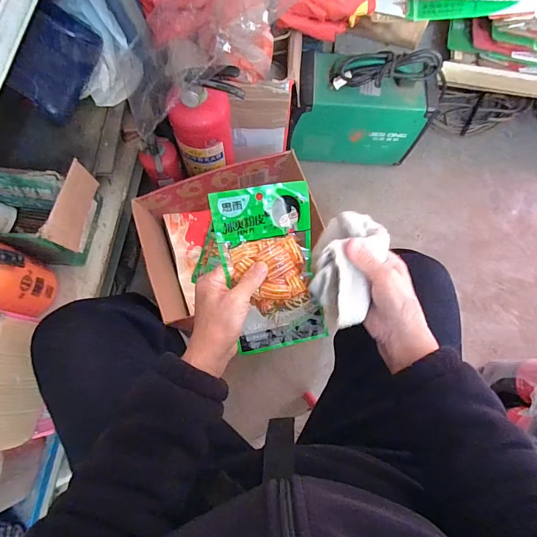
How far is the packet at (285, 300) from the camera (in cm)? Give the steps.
Endpoints: (257, 185), (281, 347)
Real size ≈ 17.3 cm
Size in pixels = sqrt((281 - 257)^2 + (347 - 185)^2) = 164 px
Focal length ≈ 340 px
Distance = focal length * real size / size in pixels = 340 * 17.3 / 164 = 35.9 cm
